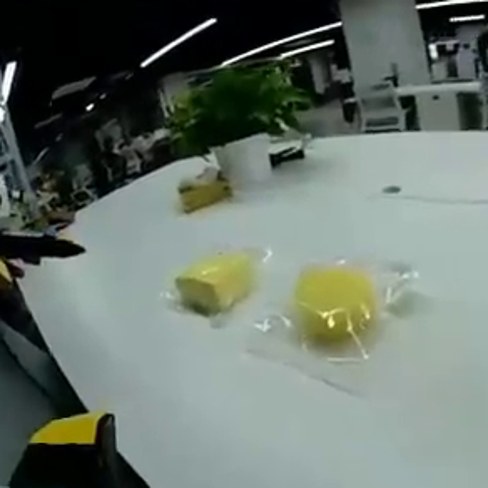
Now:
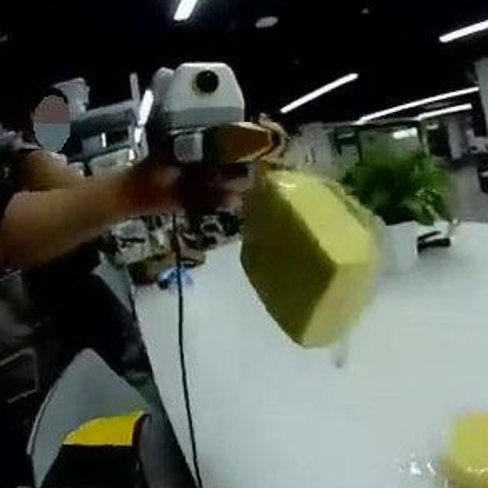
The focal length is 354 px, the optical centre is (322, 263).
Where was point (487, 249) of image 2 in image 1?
[342, 154]
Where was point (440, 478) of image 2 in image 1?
[297, 332]
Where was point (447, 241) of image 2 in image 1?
[301, 153]
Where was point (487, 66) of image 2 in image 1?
[350, 0]
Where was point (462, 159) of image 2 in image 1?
[325, 94]
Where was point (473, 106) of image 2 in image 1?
[336, 41]
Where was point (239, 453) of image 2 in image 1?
[114, 359]
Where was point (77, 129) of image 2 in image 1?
out of view
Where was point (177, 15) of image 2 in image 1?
out of view
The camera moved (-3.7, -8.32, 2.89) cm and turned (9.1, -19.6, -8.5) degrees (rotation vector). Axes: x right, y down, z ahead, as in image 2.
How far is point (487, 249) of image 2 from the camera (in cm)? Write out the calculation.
In image 1: (342, 154)
Lens distortion: too large to triangulate
Depth: about 92.5 cm
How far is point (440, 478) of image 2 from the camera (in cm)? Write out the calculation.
In image 1: (297, 332)
Lens distortion: too large to triangulate
Depth: about 28.8 cm
